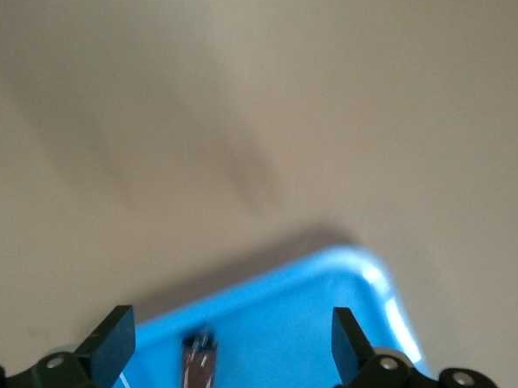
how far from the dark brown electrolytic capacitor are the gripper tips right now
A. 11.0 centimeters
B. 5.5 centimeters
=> A.
